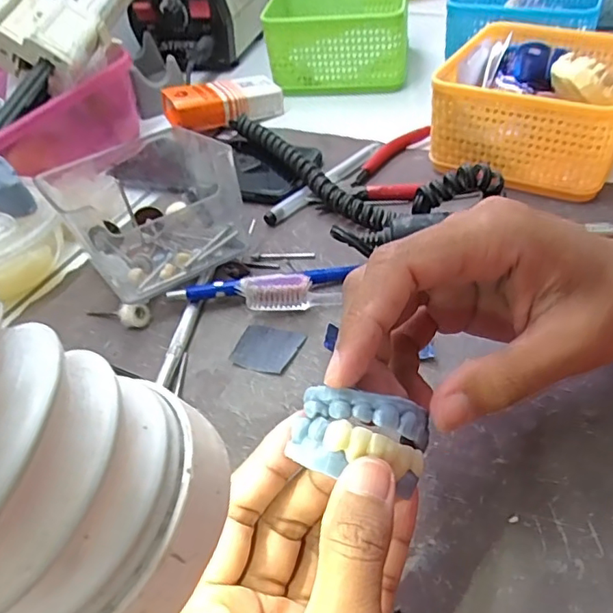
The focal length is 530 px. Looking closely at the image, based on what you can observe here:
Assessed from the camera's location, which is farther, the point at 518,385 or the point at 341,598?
the point at 518,385

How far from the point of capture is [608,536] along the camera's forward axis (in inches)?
7.72

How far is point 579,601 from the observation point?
18.0 cm

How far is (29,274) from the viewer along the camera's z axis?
1.184ft

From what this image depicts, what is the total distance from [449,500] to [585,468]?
6.4 centimetres

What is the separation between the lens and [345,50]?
51.6 cm

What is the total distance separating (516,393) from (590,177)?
0.809 ft

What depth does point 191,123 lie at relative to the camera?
19.20 inches

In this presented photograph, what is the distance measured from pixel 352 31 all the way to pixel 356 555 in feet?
1.555

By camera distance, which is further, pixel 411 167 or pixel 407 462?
pixel 411 167

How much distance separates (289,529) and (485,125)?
0.309 metres

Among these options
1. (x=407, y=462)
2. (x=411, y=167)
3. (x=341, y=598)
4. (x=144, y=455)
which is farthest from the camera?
(x=411, y=167)

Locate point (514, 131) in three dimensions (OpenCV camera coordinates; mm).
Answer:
(141, -116, 366)

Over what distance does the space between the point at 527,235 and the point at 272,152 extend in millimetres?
289

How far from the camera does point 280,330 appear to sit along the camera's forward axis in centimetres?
31.0

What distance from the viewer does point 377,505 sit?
5.90 inches

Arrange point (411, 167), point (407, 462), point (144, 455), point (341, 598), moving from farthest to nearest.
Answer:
point (411, 167) → point (407, 462) → point (341, 598) → point (144, 455)

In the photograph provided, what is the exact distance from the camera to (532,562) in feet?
0.635

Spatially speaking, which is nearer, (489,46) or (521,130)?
(521,130)

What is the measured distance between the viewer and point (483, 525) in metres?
0.208

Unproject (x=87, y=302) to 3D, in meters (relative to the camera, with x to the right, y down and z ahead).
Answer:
(-0.133, 0.000, 0.352)

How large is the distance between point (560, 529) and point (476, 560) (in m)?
0.038

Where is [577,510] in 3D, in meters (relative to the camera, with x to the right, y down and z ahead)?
(0.115, 0.086, 0.206)
